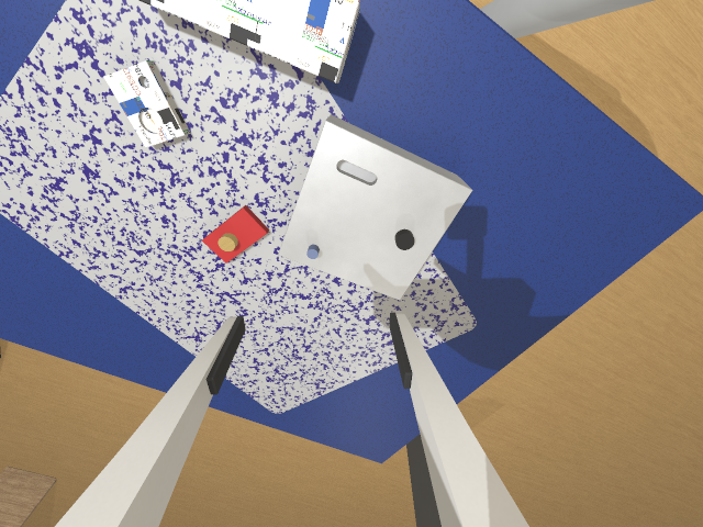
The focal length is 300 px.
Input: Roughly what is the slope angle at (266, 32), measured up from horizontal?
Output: 0 deg
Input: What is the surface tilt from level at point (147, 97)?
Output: 0 deg
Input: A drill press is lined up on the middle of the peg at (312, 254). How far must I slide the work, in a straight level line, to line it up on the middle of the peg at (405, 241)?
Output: 4 inches
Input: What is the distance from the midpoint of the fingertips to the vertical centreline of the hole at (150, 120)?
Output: 7 inches
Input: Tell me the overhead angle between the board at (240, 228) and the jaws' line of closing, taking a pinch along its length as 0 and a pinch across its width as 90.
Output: 36 deg
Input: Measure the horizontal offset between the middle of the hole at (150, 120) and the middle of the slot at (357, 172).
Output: 8 inches
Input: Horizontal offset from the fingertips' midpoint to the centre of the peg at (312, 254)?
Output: 3 inches
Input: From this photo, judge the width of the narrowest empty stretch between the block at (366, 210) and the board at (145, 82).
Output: 5 inches
